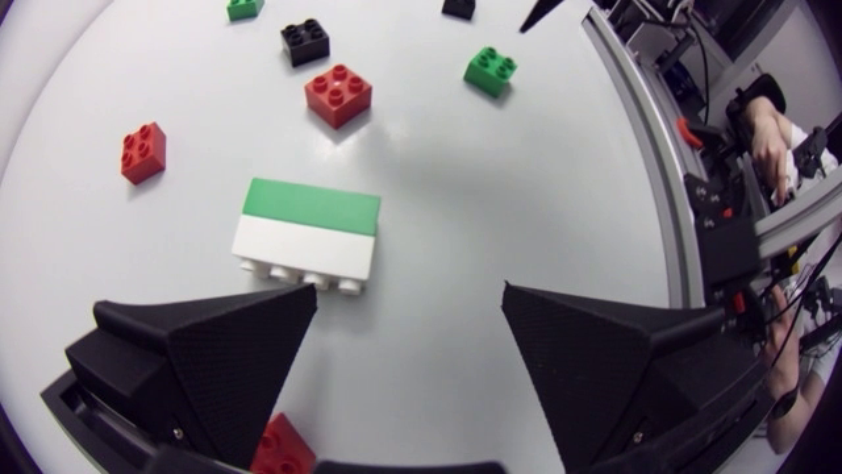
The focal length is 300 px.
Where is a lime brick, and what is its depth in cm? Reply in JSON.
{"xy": [305, 204], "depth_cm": 12.8}
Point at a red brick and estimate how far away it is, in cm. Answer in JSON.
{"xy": [337, 92], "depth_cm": 16.7}
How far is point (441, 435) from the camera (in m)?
0.126
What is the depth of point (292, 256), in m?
0.120
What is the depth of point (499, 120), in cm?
20.5
